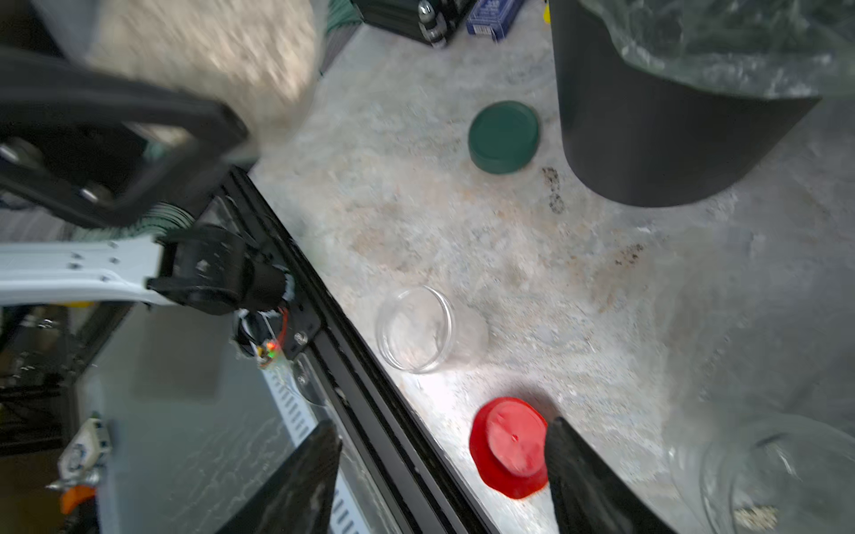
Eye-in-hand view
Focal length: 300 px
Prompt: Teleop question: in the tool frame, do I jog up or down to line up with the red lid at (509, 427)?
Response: down

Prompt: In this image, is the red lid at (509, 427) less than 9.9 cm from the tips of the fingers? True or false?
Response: false

